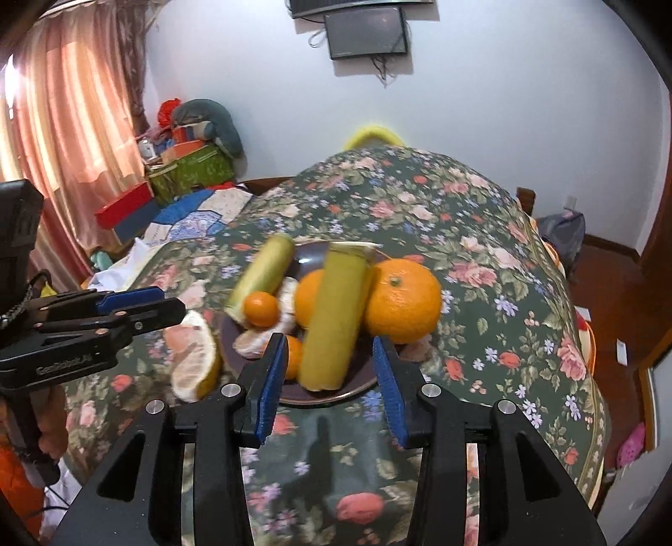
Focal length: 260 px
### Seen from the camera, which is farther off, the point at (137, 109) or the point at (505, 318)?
The point at (137, 109) is the more distant one.

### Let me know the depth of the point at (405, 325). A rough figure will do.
0.17m from the camera.

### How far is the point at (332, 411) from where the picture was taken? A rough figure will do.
Estimated at 0.18m.

